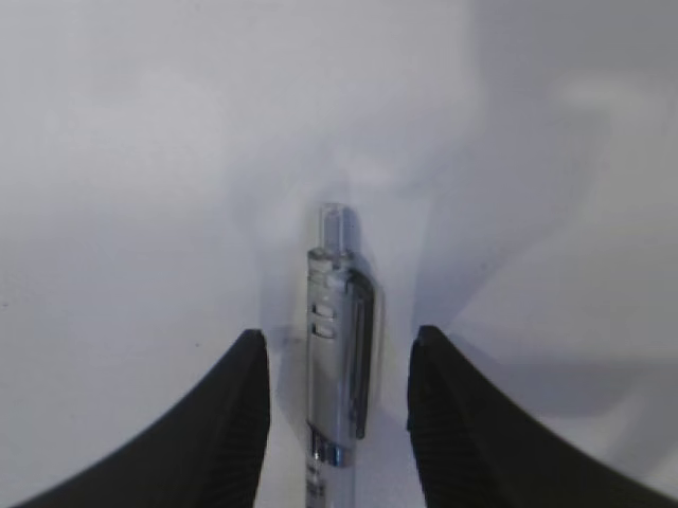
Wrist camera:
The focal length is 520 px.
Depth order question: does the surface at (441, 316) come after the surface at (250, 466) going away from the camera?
Yes.
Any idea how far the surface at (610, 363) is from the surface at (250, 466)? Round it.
Estimated: 9cm.
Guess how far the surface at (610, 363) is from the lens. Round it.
The surface at (610, 363) sits about 13cm away.
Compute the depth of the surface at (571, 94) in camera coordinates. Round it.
Somewhere near 12cm.
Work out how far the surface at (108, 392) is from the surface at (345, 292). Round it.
roughly 7cm
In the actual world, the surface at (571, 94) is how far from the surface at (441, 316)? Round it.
They're about 6cm apart.
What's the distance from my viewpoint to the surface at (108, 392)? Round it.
About 14cm from the camera.
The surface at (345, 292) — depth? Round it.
Looks like 12cm.
